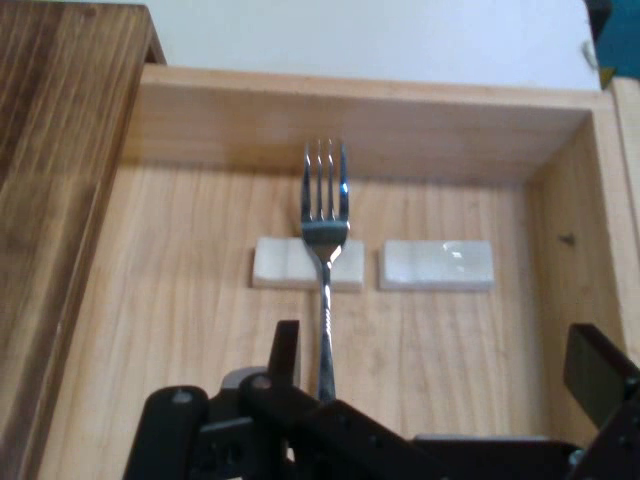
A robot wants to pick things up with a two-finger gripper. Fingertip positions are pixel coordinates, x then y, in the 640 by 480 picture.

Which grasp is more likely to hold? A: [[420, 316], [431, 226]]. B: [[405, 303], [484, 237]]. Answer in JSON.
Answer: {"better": "A", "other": "slips"}

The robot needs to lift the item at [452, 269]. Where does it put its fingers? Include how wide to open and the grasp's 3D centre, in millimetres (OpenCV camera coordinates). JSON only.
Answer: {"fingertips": [[431, 236], [437, 304]], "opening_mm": 51, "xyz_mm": [78, 21, 416]}

